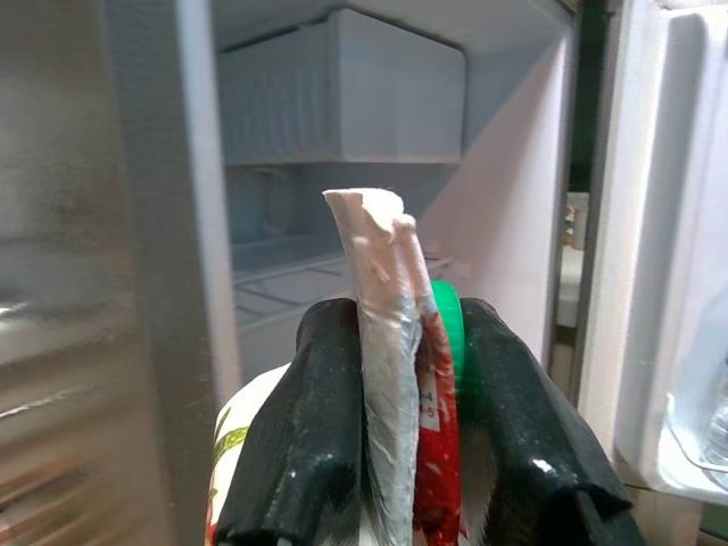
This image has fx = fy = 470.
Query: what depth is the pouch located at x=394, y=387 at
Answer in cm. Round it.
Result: It's about 6 centimetres away.
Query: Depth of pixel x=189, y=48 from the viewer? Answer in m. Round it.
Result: That's 0.14 metres.
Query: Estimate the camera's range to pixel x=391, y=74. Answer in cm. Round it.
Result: It's about 40 centimetres away.
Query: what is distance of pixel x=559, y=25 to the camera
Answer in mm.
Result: Somewhere near 404 millimetres.
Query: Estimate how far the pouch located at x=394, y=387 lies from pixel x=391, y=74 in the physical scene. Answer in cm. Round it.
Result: Roughly 38 centimetres.
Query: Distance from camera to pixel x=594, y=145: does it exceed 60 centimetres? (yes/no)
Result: no
